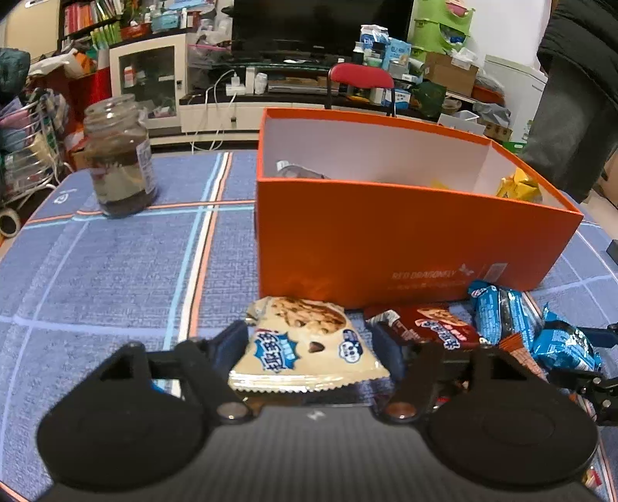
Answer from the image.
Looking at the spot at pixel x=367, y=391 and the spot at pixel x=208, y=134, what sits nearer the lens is the spot at pixel x=367, y=391.
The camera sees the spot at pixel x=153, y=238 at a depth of 25 cm.
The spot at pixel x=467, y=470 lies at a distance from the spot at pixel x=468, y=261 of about 17 cm.
